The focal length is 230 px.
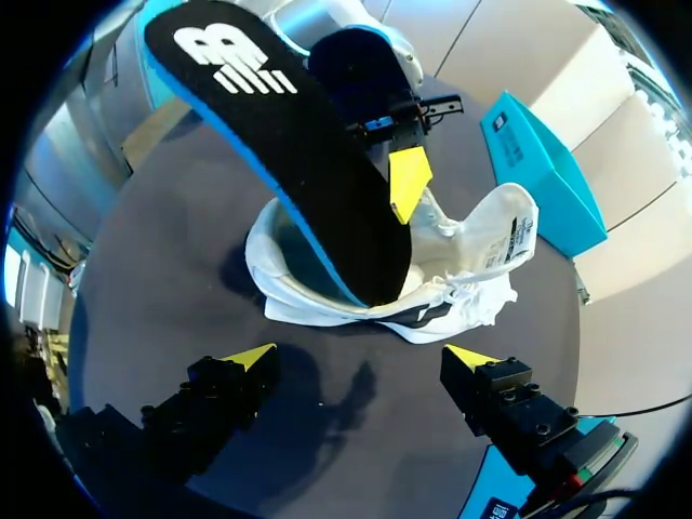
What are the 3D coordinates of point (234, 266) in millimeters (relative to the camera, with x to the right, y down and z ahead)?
(-134, 0, 215)

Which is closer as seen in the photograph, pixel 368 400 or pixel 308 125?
pixel 308 125

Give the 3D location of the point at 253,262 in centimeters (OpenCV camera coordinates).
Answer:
(-6.9, -0.3, 13.6)

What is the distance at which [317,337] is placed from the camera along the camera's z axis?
0.215 m

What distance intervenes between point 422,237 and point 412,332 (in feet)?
0.320

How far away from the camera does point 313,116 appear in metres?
0.077

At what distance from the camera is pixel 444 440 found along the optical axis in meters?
0.204

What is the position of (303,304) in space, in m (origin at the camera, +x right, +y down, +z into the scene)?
(-0.040, 0.026, 0.153)

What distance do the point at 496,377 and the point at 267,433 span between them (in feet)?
0.707

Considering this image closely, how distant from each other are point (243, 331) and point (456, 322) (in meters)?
0.213

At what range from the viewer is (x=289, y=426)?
0.175m

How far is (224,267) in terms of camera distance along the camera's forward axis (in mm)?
212

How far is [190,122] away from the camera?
0.262 m

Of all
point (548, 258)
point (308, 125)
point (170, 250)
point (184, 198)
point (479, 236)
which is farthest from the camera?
point (548, 258)

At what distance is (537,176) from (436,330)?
320 millimetres

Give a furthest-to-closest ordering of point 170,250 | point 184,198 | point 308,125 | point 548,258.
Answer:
point 548,258 → point 184,198 → point 170,250 → point 308,125

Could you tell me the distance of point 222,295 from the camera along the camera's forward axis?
0.662 feet

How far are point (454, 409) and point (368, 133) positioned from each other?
305 millimetres

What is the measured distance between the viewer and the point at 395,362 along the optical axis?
226 millimetres

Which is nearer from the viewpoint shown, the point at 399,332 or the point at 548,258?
the point at 399,332

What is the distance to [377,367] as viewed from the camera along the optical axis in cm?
22.0

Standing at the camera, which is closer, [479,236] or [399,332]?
[479,236]

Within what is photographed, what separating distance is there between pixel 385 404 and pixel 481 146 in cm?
56.6
